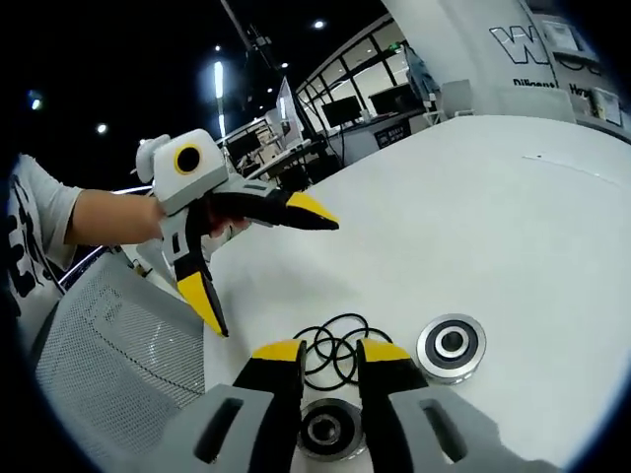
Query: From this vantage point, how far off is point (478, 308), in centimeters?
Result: Roughly 11.1 cm
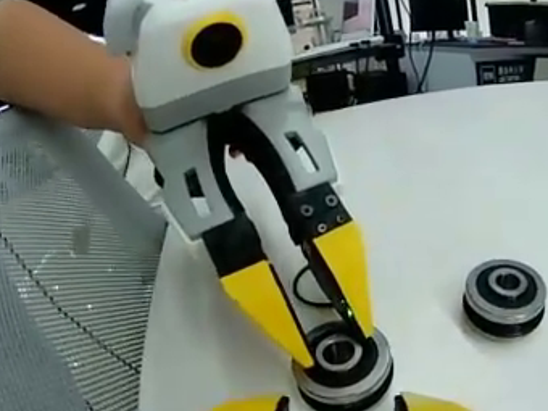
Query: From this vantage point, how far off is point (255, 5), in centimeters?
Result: Roughly 12.9 cm
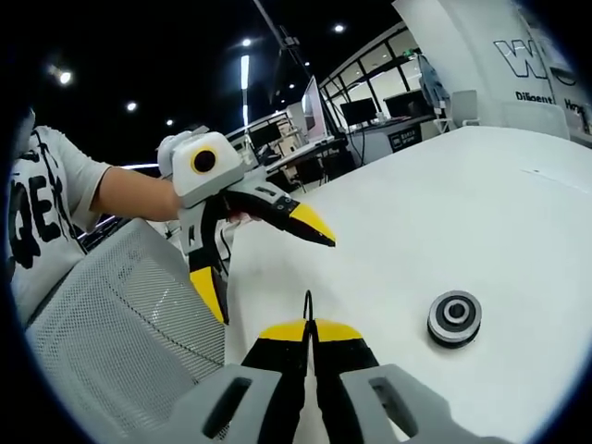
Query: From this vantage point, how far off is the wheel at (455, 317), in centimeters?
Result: Roughly 9.2 cm
